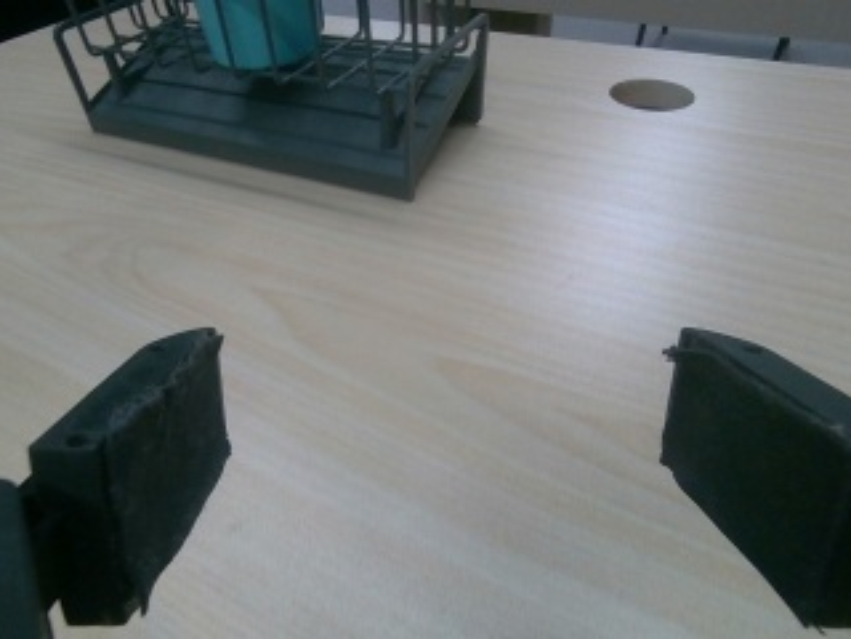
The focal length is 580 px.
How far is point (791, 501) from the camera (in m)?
0.072
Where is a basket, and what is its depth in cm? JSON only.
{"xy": [280, 113], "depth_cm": 32.3}
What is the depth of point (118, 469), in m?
0.065
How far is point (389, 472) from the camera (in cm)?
17.9
